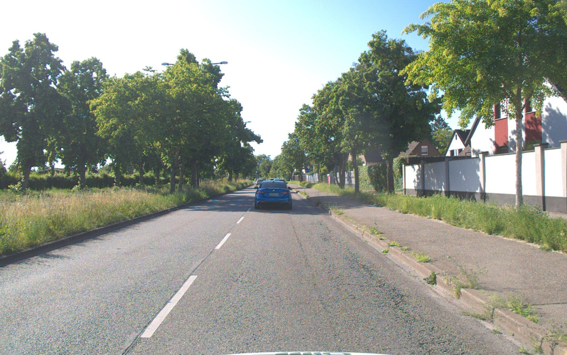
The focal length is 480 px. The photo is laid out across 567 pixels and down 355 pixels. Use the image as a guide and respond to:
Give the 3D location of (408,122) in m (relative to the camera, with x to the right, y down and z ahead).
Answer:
(6.01, -2.50, 23.73)

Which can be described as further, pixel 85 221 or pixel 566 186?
pixel 566 186

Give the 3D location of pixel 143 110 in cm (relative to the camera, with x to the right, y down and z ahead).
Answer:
(-905, -385, 2990)

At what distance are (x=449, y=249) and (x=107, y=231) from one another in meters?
9.92

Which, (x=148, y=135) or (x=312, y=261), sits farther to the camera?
(x=148, y=135)

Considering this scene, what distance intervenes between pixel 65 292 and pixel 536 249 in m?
7.97

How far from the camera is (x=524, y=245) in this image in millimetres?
9306

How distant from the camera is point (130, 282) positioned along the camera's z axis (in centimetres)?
730

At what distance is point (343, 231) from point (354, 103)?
41.3ft

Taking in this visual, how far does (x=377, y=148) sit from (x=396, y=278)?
18.6 metres

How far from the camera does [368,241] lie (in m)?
12.3

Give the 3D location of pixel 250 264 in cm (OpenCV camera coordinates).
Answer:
(-71, 160, 894)

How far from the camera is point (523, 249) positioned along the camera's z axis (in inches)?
351

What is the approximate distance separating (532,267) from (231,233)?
8.65 metres

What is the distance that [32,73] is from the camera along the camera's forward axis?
4205 cm

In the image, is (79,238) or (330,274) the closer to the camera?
(330,274)

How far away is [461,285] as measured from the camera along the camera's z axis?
21.1 feet

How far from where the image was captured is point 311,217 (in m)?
20.2

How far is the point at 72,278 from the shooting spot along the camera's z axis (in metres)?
7.65

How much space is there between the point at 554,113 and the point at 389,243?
51.3ft

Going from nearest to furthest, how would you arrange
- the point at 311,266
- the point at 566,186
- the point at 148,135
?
the point at 311,266, the point at 566,186, the point at 148,135

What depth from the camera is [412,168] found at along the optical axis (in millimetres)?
31141

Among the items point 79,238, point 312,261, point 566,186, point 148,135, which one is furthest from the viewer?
point 148,135
